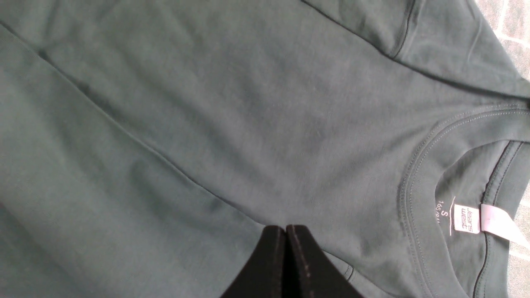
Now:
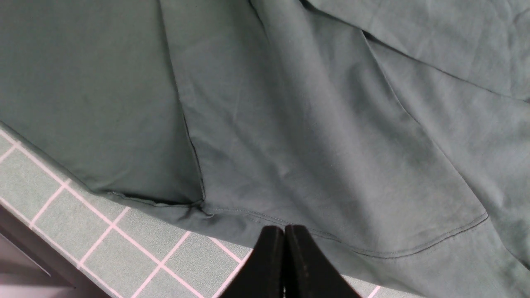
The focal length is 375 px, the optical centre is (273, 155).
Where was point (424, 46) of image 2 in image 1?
[208, 112]
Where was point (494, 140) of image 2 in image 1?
[327, 183]
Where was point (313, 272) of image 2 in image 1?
on the gripper
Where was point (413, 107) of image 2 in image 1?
[223, 186]
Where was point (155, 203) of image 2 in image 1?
out of view
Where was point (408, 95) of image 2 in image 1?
[212, 174]
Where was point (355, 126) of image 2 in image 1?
[164, 236]
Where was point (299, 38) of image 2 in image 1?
[43, 164]
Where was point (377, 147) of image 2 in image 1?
[201, 248]
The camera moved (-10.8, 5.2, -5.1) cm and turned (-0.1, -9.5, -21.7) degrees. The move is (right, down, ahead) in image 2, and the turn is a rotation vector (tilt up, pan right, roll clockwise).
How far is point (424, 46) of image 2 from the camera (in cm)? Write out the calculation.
In image 1: (208, 112)
Lens distortion: small
With the camera's turn undone = (208, 112) rotated by (0.1, 9.5, 21.7) degrees = (290, 103)
Disparity in x = 290 − 424 = -134 px
Pixels from centre = 290 − 273 = 17 px
Depth = (focal length × move right − pixels from centre × move ahead) / disparity = (375 × (-10.8) − 17 × (-5.1)) / (-134) = (-4050 − (-86.7)) / (-134) = -3963.3 / (-134) = 29.6 cm
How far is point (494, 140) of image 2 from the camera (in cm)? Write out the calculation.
In image 1: (327, 183)
Lens distortion: small
With the camera's turn undone = (327, 183) rotated by (0.1, 9.5, 21.7) degrees = (376, 214)
Disparity in x = 376 − 494 = -118 px
Pixels from centre = 376 − 273 = 103 px
Depth = (focal length × move right − pixels from centre × move ahead) / disparity = (375 × (-10.8) − 103 × (-5.1)) / (-118) = (-4050 − (-525.3)) / (-118) = -3524.7 / (-118) = 29.9 cm
